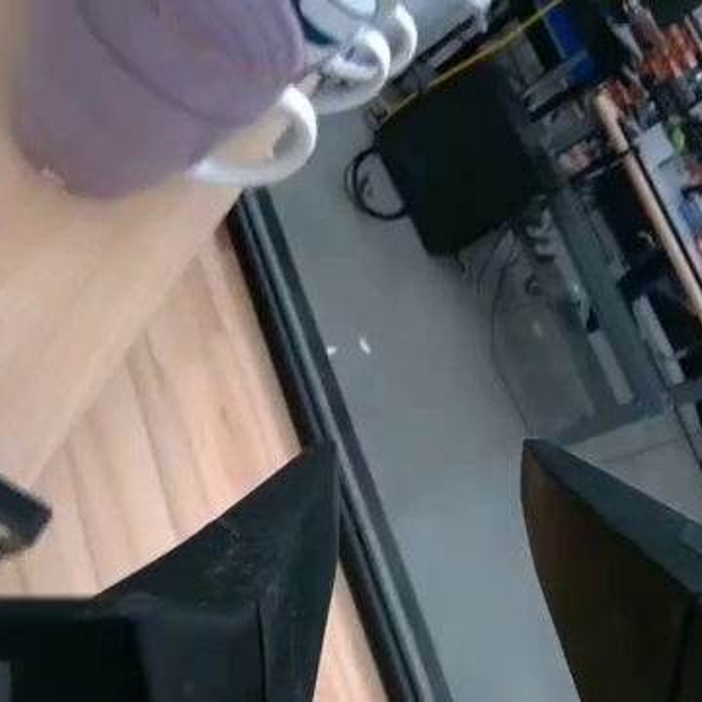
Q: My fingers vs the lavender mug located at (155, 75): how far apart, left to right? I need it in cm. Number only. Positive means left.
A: +9
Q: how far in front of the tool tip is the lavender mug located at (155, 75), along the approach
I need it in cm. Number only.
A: 13
